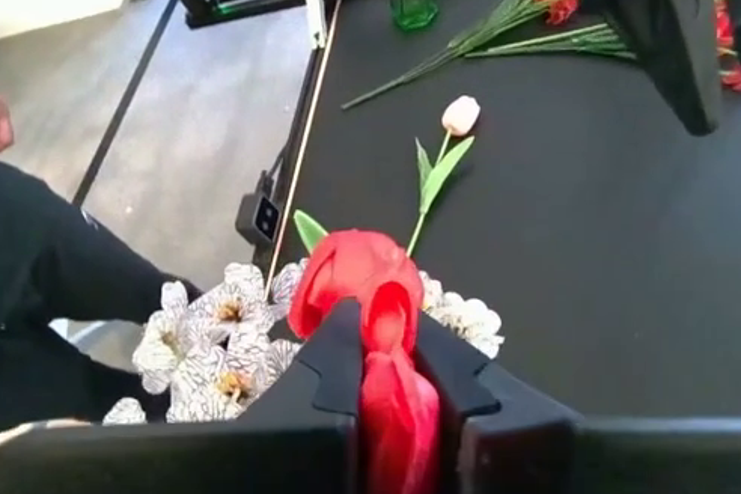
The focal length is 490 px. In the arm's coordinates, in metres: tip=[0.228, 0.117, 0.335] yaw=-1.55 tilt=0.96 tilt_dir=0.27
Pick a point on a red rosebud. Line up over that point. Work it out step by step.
Red rosebud: at (359, 285)
Spot straight below the gripper: (503, 476)
Offset right in the picture ≈ -0.004 m
Offset up in the picture ≈ 0.004 m
Picture right, in the arm's axes = (cos(yaw), sin(yaw)) = (cos(-1.55), sin(-1.55)) = (0.021, -1.000)
Picture up, in the arm's axes = (-sin(yaw), cos(yaw)) = (1.000, 0.021)
Move = offset right × picture right + offset up × picture up = -0.004 × (0.021, -1.000) + 0.004 × (1.000, 0.021) = (0.004, 0.004) m
New position = tip + move = (0.228, 0.117) + (0.004, 0.004) = (0.232, 0.121) m
Length of the move = √(0.004² + 0.004²) = 0.006 m
Lined up already (within 0.02 m)? 0.006 < 0.02, so yes
